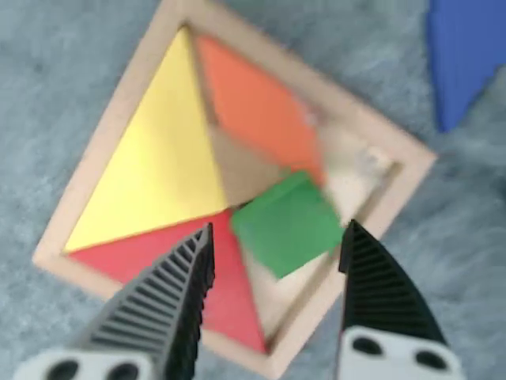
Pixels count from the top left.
Query: 8 cm of clearance, enough for the green square near (286, 222)?
Result: yep
Query: what's the real distance the yellow triangle near (154, 157) to the green square near (286, 222)
I need it in cm. Just the number.
Result: 5.8
Query: Find the depth of the wooden tray near (109, 138). I need it in cm. Just the number.
Result: 13.7
